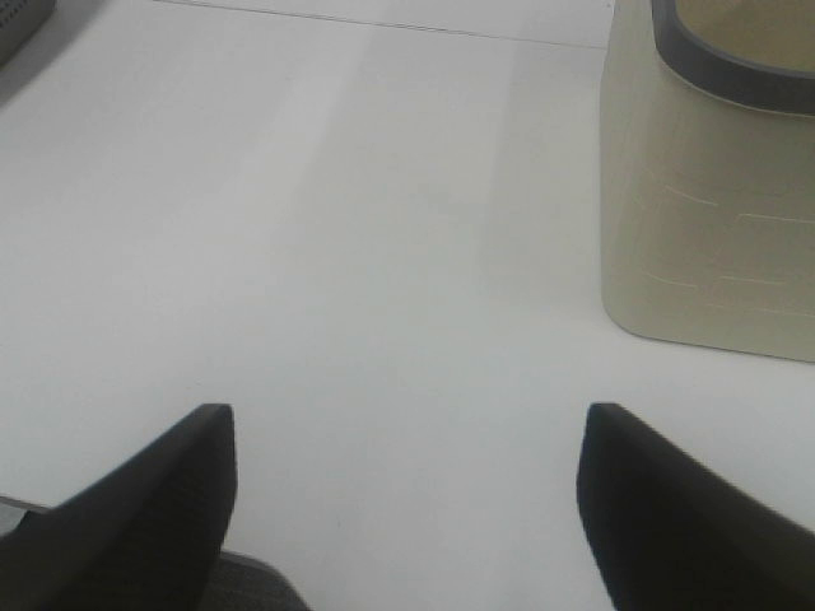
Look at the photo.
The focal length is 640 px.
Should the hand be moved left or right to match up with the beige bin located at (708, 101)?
Right for the beige bin located at (708, 101).
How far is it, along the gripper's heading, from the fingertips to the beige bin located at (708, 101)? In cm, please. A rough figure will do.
About 19 cm along the axis.
